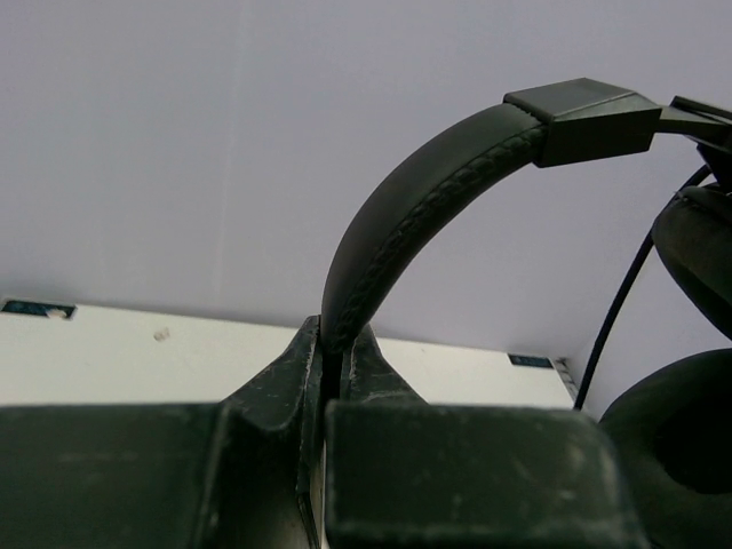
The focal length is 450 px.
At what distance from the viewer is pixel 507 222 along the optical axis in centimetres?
78.7

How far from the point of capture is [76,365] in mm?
704

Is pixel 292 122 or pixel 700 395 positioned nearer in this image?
pixel 700 395

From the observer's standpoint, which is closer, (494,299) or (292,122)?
(292,122)

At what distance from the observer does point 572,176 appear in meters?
0.739

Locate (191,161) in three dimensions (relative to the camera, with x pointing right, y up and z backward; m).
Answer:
(-0.245, 0.173, -0.661)

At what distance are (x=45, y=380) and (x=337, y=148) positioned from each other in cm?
56.5

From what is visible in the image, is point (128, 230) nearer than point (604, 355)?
Yes

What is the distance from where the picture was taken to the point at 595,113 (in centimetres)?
9.2

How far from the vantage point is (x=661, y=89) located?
2.163 feet

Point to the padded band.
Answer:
(402,216)

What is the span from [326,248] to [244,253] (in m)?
0.142

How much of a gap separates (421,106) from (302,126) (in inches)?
6.84

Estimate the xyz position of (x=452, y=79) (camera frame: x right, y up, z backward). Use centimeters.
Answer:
(13.3, 27.9, -62.5)

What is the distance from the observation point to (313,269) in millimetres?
814

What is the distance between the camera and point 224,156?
0.660 meters

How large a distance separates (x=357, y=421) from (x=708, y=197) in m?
0.124

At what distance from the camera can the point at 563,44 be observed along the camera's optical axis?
0.609m
